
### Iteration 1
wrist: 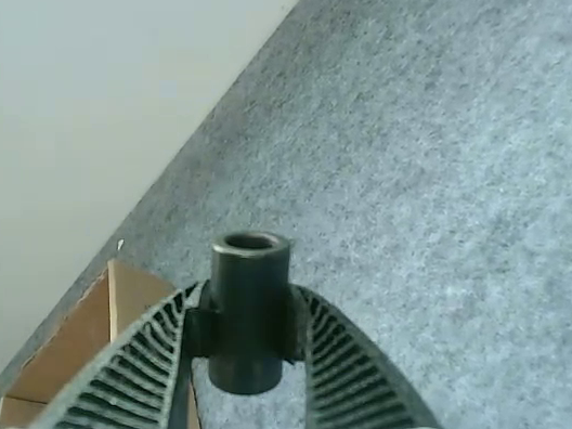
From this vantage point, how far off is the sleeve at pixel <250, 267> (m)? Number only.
0.113

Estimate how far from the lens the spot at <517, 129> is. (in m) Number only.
0.208

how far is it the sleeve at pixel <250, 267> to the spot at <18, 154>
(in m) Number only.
0.376


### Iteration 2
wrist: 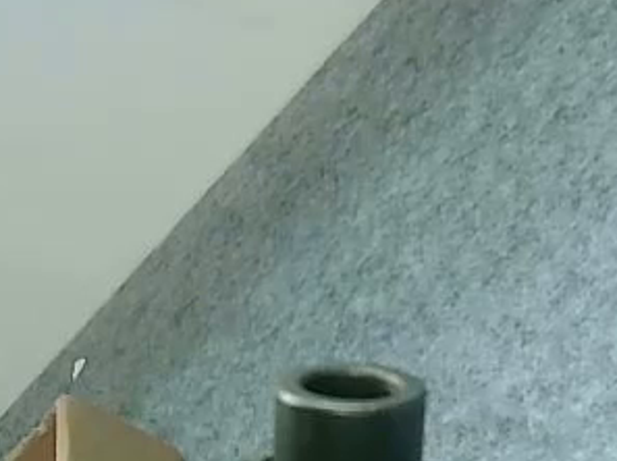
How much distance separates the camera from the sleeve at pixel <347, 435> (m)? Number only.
0.107


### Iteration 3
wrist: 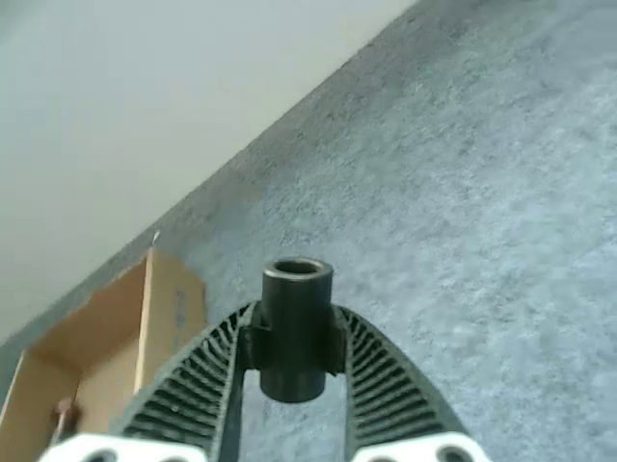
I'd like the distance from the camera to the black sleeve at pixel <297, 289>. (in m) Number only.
0.108

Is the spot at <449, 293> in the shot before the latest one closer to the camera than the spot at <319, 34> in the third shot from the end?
yes


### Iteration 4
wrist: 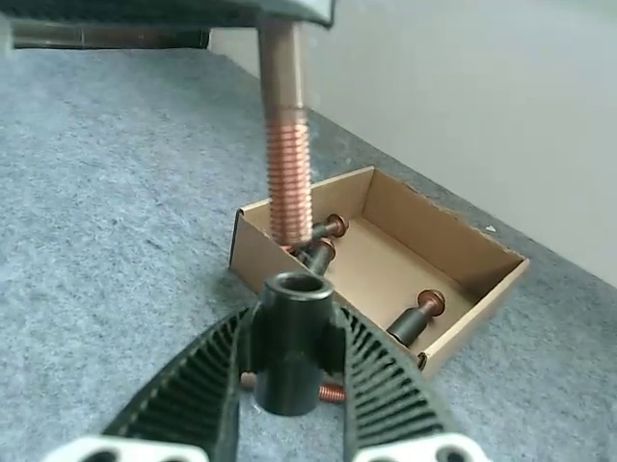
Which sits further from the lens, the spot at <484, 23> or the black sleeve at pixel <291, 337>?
spot at <484, 23>

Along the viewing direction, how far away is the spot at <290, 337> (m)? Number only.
0.108

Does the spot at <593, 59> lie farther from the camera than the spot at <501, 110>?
no


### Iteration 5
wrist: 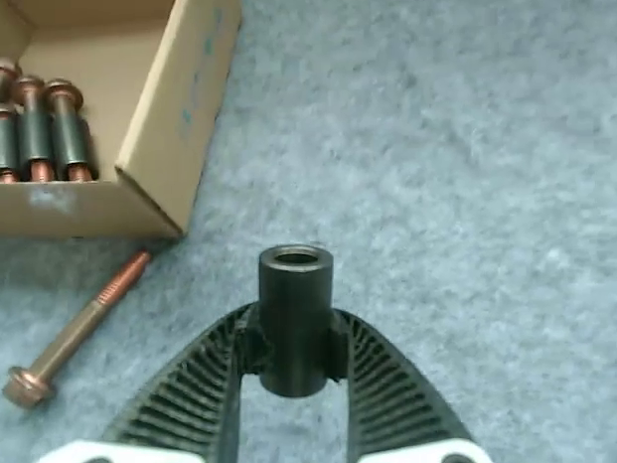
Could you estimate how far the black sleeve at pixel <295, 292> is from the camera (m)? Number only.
0.105

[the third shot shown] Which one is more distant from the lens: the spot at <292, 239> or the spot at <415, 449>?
spot at <292, 239>

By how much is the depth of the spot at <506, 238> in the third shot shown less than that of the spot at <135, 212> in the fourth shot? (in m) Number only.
0.126

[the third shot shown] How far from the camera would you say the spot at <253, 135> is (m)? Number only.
0.441

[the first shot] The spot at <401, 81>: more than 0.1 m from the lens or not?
yes

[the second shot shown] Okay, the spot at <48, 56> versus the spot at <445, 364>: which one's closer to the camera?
spot at <445, 364>

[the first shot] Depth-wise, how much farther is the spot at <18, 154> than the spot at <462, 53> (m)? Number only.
0.162

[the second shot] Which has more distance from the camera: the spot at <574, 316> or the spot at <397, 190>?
spot at <397, 190>

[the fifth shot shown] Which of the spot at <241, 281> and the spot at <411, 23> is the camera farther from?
spot at <411, 23>

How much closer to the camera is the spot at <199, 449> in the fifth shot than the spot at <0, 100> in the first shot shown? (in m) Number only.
0.307

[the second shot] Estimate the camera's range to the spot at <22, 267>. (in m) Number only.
0.467

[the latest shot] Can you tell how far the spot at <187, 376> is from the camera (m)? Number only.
0.091

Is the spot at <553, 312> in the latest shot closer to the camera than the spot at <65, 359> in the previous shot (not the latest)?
yes

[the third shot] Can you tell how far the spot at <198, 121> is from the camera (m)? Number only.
0.418

